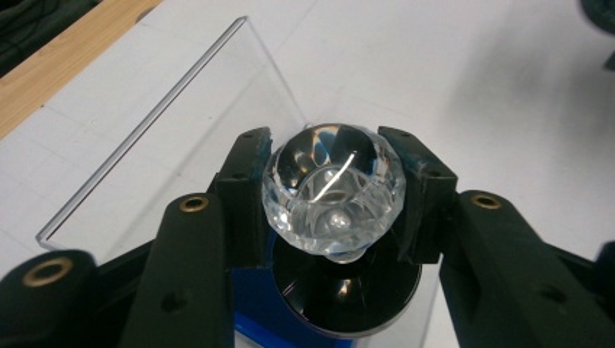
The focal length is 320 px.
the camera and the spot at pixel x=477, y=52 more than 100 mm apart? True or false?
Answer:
True
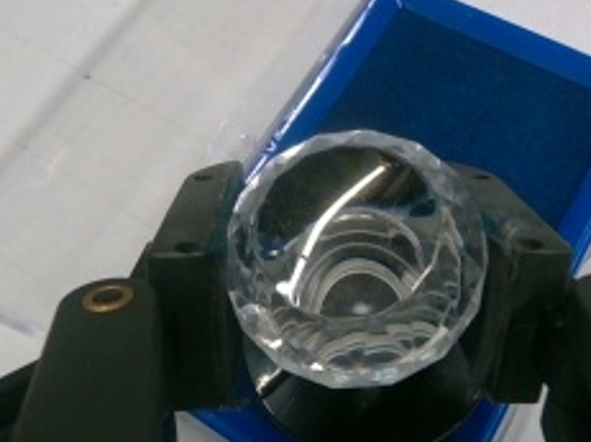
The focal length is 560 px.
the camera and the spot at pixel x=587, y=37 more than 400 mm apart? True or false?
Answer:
False
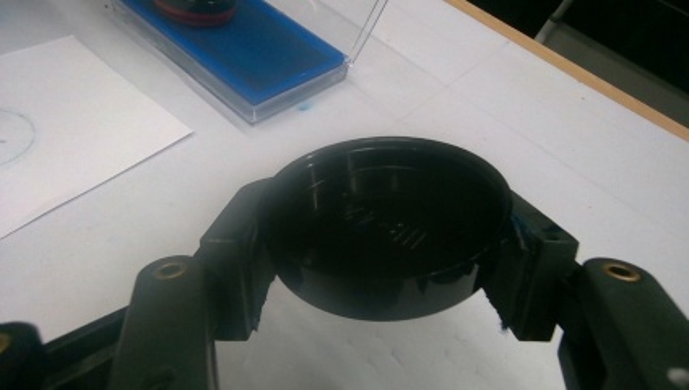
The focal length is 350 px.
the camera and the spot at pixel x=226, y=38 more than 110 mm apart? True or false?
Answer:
True
